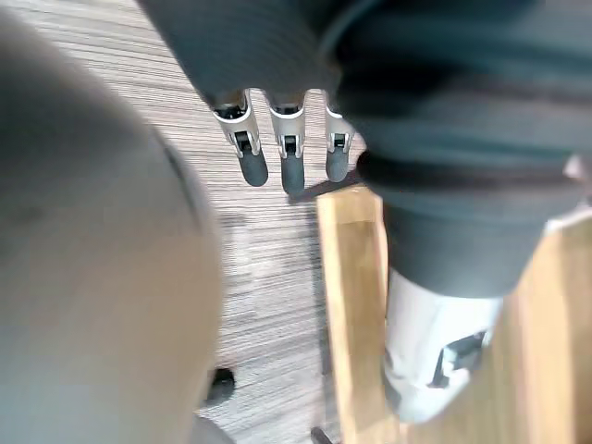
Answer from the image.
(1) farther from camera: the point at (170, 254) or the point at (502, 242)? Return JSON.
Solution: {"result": "point at (170, 254)"}
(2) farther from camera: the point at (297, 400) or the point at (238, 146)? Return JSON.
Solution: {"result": "point at (297, 400)"}
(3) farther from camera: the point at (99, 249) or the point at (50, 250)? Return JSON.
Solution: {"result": "point at (99, 249)"}
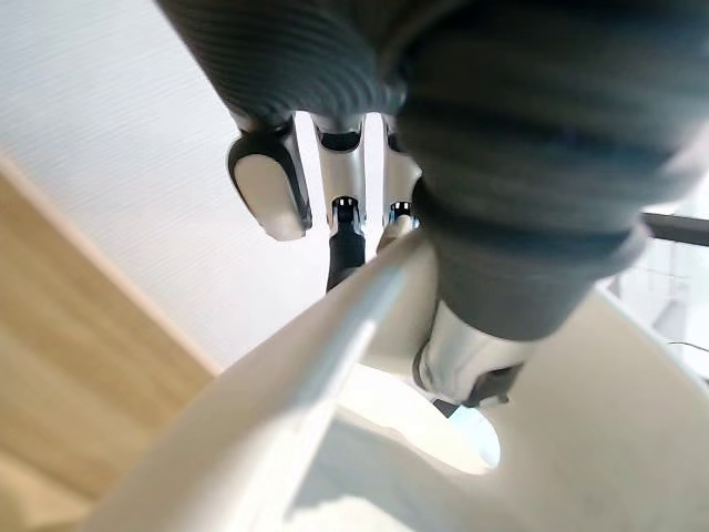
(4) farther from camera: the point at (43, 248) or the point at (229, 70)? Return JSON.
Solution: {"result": "point at (43, 248)"}
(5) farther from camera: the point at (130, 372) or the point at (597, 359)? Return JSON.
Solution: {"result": "point at (130, 372)"}
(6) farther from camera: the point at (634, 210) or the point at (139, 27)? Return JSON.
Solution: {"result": "point at (139, 27)"}
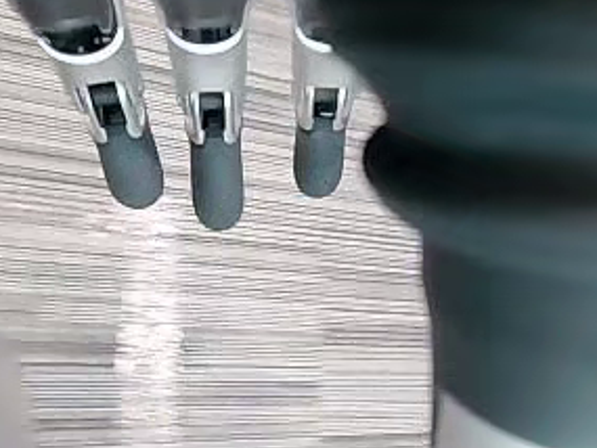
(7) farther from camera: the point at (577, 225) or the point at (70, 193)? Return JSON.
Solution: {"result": "point at (70, 193)"}
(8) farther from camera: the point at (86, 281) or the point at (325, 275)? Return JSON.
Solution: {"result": "point at (325, 275)"}
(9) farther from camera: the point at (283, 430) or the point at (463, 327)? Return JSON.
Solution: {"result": "point at (283, 430)"}
